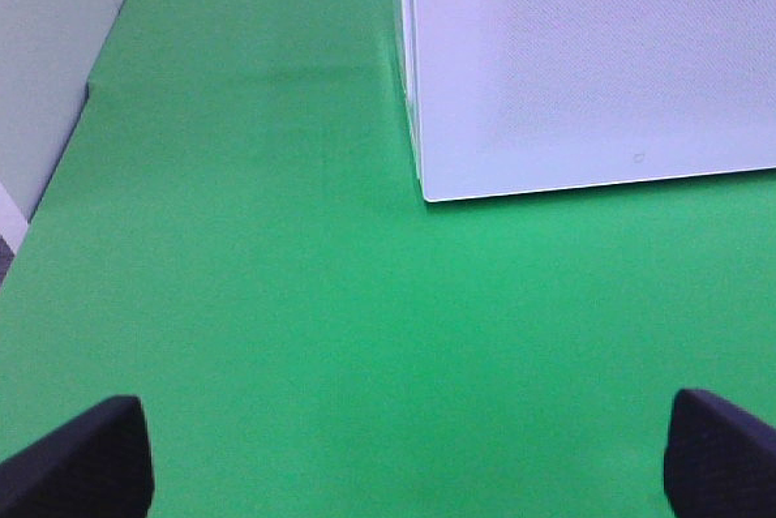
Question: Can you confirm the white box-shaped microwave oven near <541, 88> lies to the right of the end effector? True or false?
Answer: True

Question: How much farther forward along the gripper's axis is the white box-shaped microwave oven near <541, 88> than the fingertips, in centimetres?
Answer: Approximately 40.9 cm.

